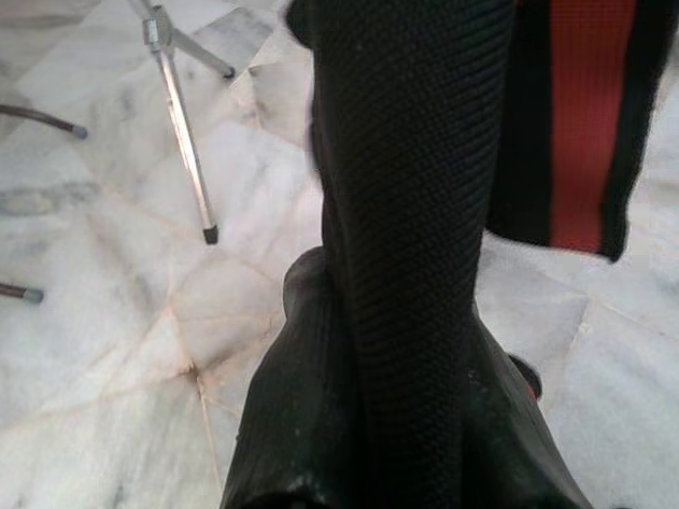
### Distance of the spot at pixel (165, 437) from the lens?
I'd estimate 69.9 cm.

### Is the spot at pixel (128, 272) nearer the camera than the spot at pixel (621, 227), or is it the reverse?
The spot at pixel (621, 227) is closer.

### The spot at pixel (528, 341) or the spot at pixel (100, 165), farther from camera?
The more distant is the spot at pixel (100, 165).

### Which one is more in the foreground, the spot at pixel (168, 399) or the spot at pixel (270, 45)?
The spot at pixel (168, 399), by the look of it.

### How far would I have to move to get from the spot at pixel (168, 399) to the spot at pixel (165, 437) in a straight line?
Estimated: 5.9 cm.

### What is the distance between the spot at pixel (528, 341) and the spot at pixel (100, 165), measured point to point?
~91.6 cm

